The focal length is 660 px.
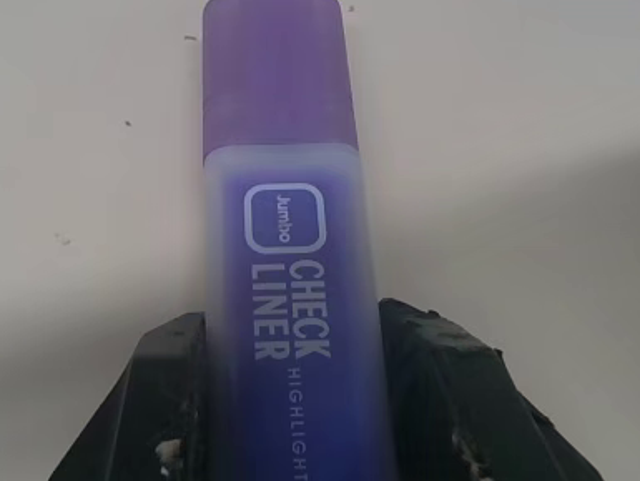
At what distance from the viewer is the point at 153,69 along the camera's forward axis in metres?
0.134

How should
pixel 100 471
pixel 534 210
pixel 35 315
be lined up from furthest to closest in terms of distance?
pixel 534 210 → pixel 35 315 → pixel 100 471

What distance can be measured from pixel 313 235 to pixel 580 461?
0.142 feet

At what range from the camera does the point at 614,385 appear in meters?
0.110

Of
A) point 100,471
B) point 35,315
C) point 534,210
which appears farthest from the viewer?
point 534,210

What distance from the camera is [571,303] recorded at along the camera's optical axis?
11.8cm

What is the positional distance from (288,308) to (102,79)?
73 millimetres

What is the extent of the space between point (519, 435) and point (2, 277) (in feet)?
0.278

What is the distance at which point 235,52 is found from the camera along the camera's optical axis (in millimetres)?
108

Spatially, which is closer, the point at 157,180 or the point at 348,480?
the point at 348,480

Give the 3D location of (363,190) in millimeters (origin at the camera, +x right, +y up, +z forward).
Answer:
(6, 7, 100)

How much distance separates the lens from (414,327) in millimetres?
85

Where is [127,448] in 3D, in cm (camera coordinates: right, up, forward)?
(-1.9, -2.0, 6.2)

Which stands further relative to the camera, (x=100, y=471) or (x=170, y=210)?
(x=170, y=210)

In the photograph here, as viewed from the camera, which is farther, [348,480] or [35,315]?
[35,315]

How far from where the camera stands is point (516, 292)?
0.385 ft

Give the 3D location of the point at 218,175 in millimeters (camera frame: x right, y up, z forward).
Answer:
(-15, 9, 97)

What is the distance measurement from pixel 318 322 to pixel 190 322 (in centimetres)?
1.7

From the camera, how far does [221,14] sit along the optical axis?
111mm

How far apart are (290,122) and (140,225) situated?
1.35 inches

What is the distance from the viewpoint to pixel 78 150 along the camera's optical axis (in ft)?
0.398

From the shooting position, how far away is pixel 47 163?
11.9cm
